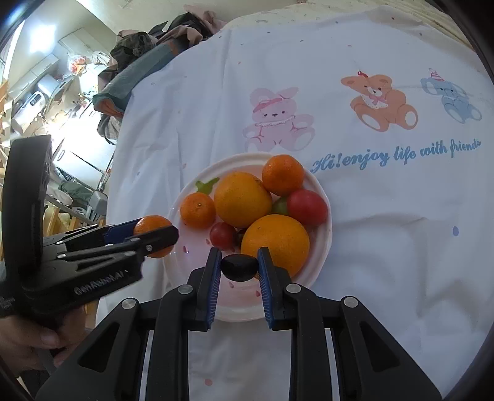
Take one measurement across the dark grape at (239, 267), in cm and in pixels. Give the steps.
True span ≈ 1.8 cm
Opposite edges: (239, 253), (239, 282)
Span in pixels = 282 - 253 = 29 px
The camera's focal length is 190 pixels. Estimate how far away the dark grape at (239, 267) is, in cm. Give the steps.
Distance from the camera = focal length × true span / span in pixels = 190 × 1.8 / 29 = 11.8 cm
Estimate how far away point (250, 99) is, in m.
0.309
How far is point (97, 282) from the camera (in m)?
0.076
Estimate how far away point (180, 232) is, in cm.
23.9
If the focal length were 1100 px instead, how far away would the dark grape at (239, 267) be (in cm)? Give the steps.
Distance from the camera = focal length × true span / span in pixels = 1100 × 1.8 / 29 = 68.3 cm
